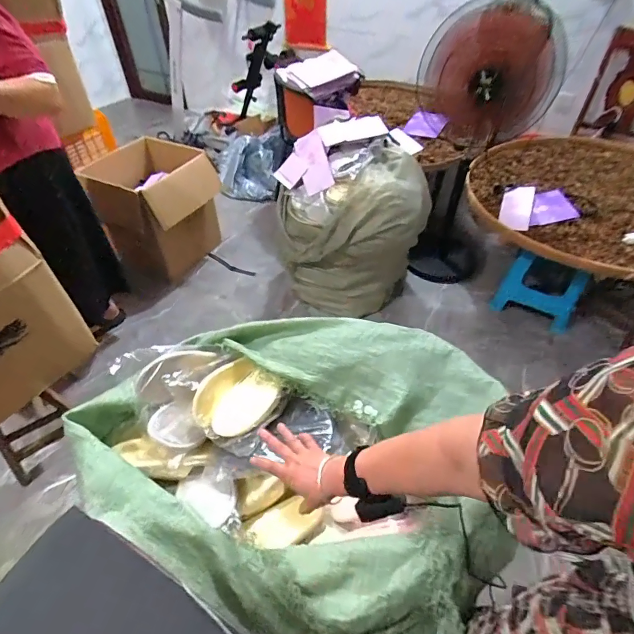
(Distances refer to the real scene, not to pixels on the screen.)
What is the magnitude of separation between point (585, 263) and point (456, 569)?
1.284 metres

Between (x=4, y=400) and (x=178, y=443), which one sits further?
(x=4, y=400)

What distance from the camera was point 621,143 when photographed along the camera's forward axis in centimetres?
218.3

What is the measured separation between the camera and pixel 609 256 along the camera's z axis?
1450 millimetres

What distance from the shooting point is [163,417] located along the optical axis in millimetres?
820

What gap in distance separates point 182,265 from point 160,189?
44.9cm

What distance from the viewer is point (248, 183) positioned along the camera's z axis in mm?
2527

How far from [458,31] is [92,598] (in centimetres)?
214.6

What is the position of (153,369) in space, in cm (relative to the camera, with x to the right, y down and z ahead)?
(-34.6, 11.1, 81.0)

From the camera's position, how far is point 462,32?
1654 millimetres

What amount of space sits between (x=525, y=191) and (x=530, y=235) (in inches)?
13.14

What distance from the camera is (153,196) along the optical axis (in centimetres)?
167.6

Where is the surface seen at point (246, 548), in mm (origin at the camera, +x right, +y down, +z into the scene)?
(-124, 406, 674)

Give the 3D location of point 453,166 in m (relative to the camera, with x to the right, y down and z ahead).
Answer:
(0.678, -0.748, 1.904)

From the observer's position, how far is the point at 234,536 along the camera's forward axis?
677mm

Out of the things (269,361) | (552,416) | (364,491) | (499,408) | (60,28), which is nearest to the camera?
(552,416)

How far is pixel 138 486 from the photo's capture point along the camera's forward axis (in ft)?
2.240

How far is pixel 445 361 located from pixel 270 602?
0.586m

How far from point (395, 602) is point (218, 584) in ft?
0.961

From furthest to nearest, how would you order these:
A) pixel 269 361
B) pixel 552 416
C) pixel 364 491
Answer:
pixel 269 361, pixel 364 491, pixel 552 416

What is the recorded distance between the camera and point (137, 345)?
1864 millimetres

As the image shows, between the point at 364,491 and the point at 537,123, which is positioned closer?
the point at 364,491

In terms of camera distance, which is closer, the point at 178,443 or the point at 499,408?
the point at 499,408
